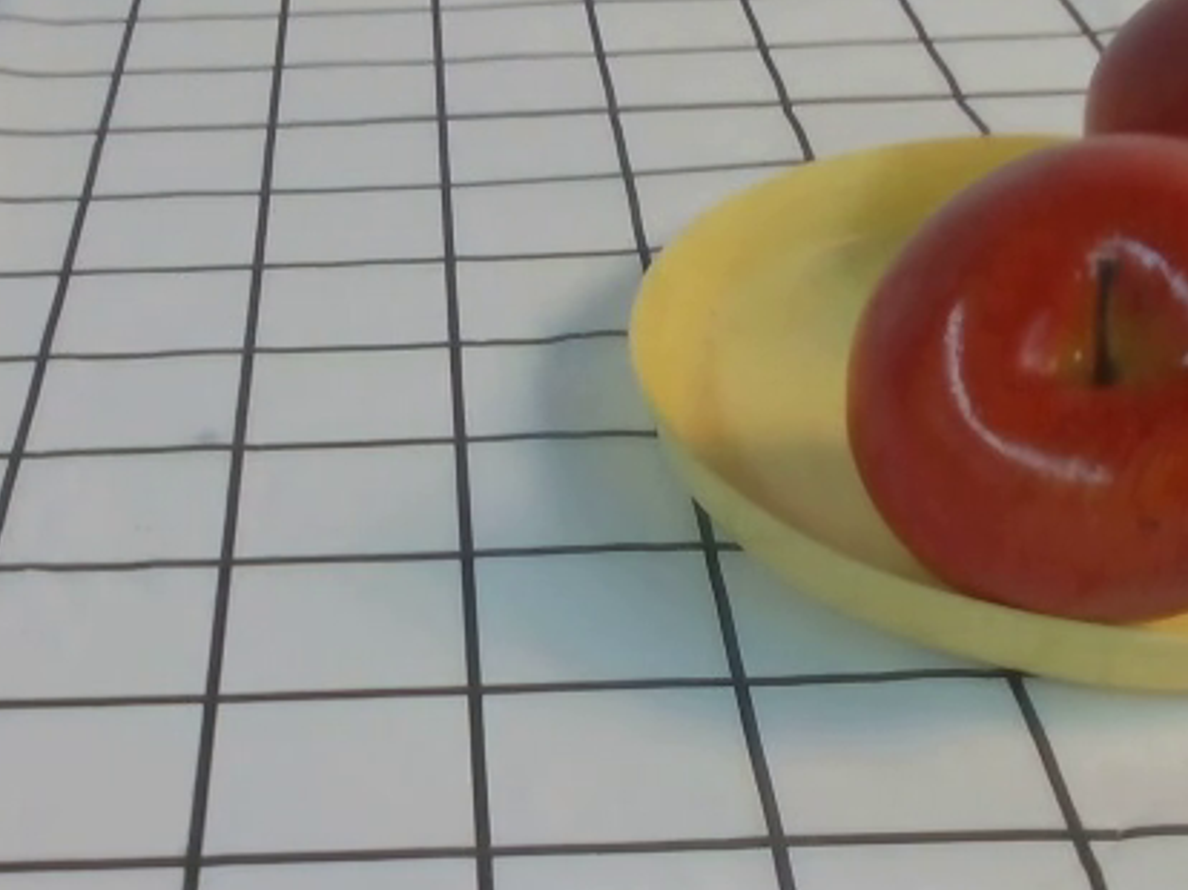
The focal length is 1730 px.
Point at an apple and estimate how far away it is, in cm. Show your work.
Location: (1091, 354)
Edge pixels: (1088, 139), (1088, 618)
Size in the image = 618 - 139 = 479 px
Real size ~ 7.6 cm
Depth = focal length * real size / size in the image = 1730 * 7.6 / 479 = 27.4 cm
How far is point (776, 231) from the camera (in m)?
0.405
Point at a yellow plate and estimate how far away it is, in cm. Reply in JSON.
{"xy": [747, 305], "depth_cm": 39.3}
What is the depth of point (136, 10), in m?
0.542
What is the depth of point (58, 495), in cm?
35.7
